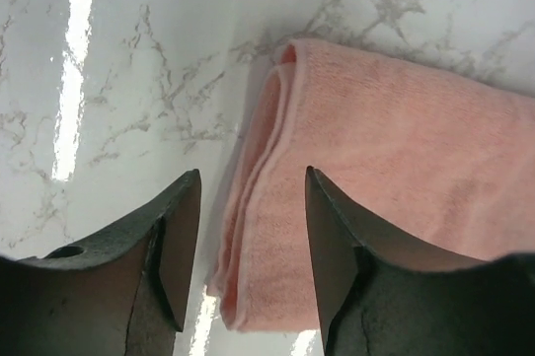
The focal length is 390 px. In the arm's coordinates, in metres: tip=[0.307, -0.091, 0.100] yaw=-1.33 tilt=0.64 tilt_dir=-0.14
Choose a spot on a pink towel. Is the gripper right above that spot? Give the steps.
Pink towel: at (450, 156)
Spot straight below the gripper: (213, 122)
Gap right in the picture ≈ 0.146 m
Gap up in the picture ≈ -0.027 m
Picture right, in the arm's axes = (cos(yaw), sin(yaw)) = (cos(-1.33), sin(-1.33)) = (0.238, -0.971)
Picture up, in the arm's axes = (-sin(yaw), cos(yaw)) = (0.971, 0.238)
Move = gap right · picture right + gap up · picture up = 0.146 · (0.238, -0.971) + (-0.027) · (0.971, 0.238) = (0.009, -0.148) m
Target = tip + move = (0.307, -0.091) + (0.009, -0.148) = (0.316, -0.239) m
Length of the move = √(0.009² + (-0.148)²) = 0.148 m
Lined up (within 0.02 m)? 0.148 ≥ 0.02, so no
